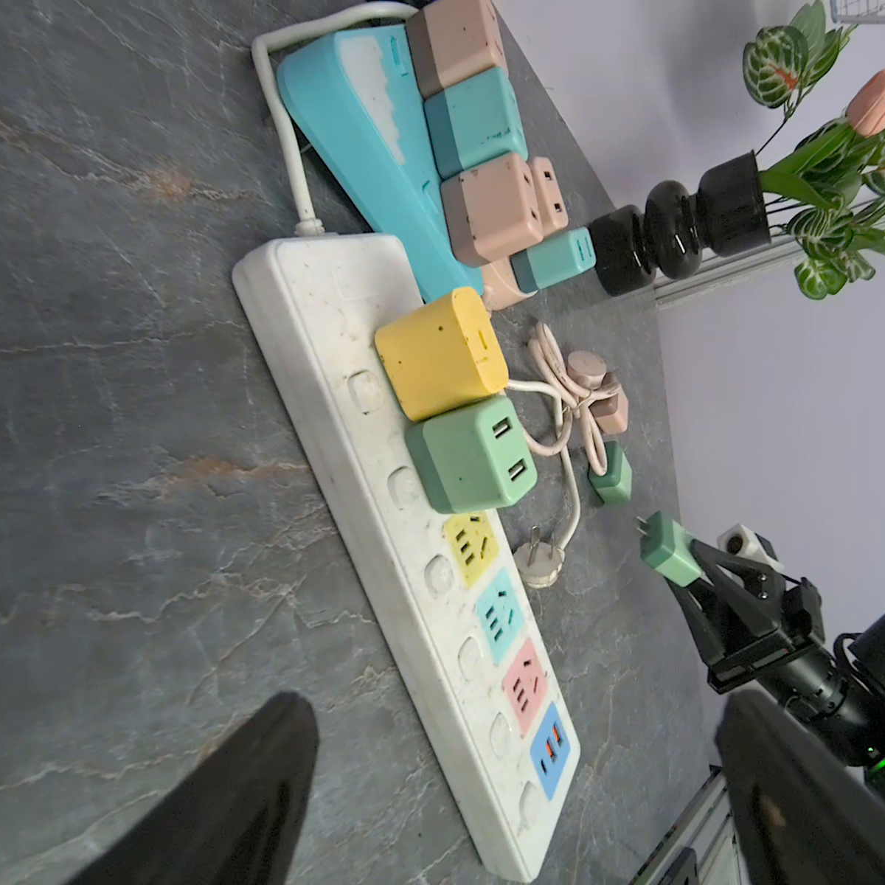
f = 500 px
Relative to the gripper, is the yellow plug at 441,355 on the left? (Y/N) Y.
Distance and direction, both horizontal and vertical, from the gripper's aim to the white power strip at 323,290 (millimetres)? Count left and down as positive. 73, -48
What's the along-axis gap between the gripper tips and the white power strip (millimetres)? 136
